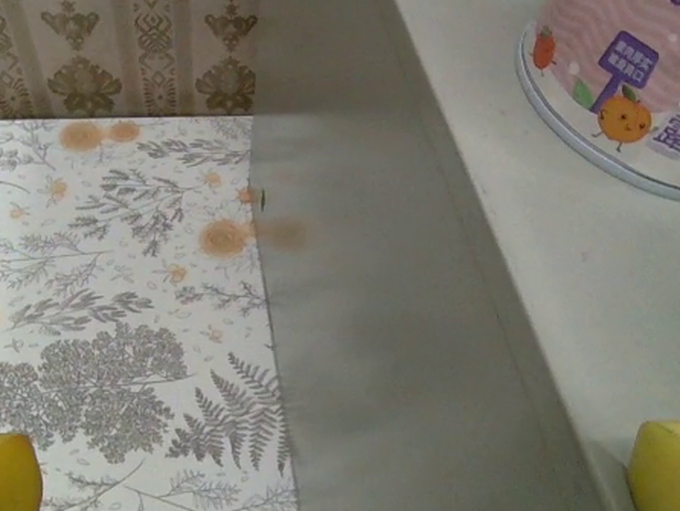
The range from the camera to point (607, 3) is 12 cm.
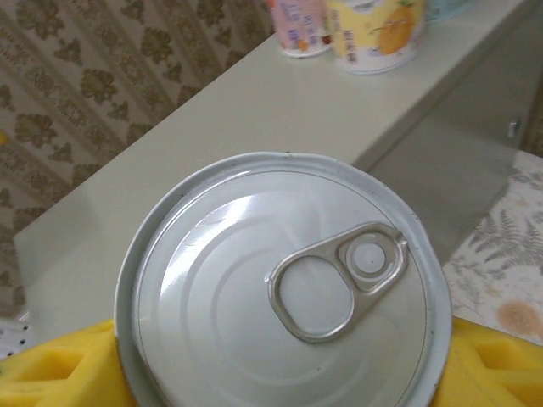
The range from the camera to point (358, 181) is 8 cm.
